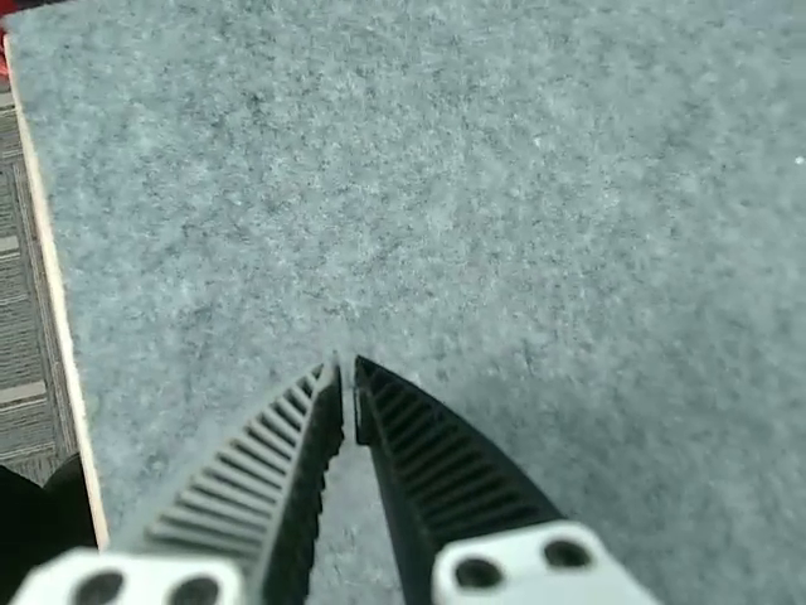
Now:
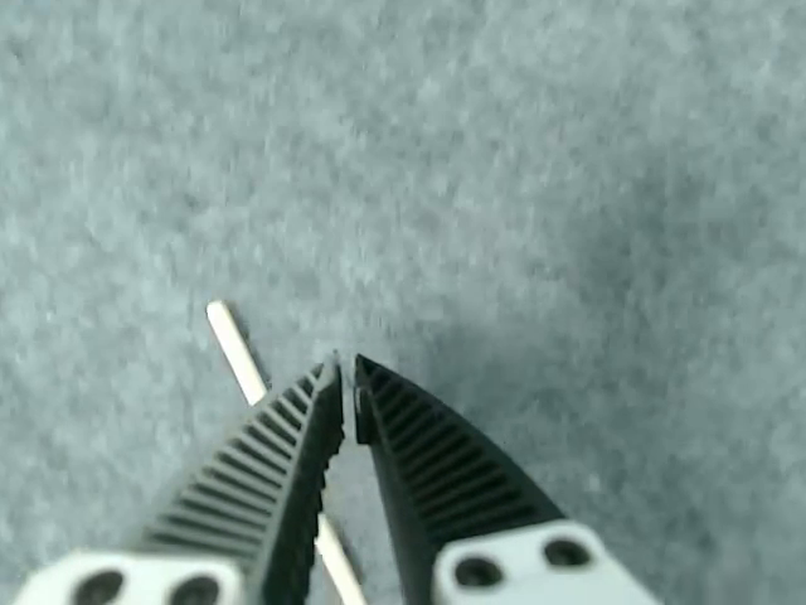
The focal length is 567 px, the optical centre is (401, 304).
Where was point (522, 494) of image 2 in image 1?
on the gripper
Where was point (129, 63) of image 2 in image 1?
[602, 397]
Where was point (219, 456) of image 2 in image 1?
on the gripper
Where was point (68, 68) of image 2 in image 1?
[556, 383]
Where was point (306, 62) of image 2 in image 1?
[734, 446]
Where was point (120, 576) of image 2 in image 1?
on the gripper
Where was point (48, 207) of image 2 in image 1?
hidden
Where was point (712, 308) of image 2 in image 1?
out of view
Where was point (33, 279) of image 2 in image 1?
hidden
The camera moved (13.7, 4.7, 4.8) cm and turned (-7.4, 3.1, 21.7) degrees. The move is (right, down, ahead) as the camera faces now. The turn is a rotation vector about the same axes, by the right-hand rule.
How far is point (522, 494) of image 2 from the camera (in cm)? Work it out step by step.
Same point in image 1: it moves with the camera, so can't triangulate
Estimated depth ~ 8.8 cm
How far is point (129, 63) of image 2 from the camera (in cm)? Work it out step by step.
Same point in image 1: (602, 397)
Lens distortion: small
Corrected for the turn = (602, 397) rotated by (7.4, -3.1, -21.7) degrees = (574, 251)
Parallax in x = 574 - 129 = 445 px
Pixels from centre = 574 - 401 = 173 px
Depth = (focal length * move right - pixels from centre * move ahead) / parallax = (567 * 13.7 - 173 * 4.8) / 445 = (7767.9 - 830.4) / 445 = 6937.5 / 445 = 15.6 cm
